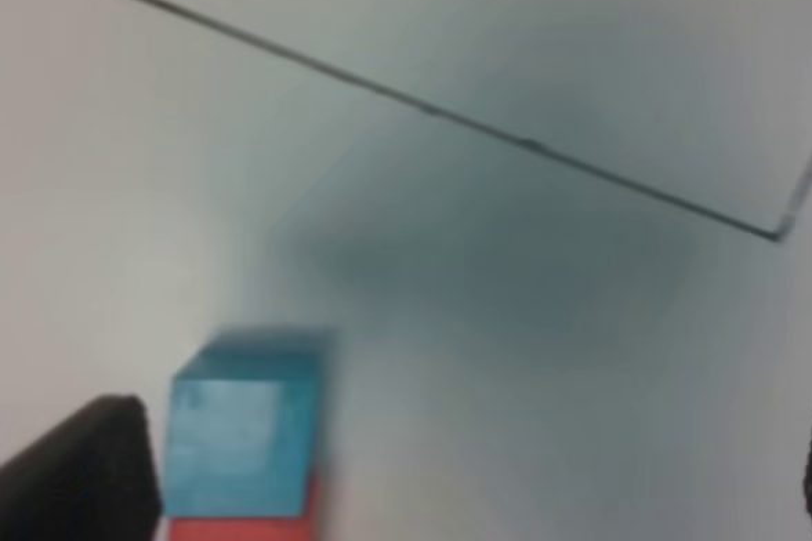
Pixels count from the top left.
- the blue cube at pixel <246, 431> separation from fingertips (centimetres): 13.2
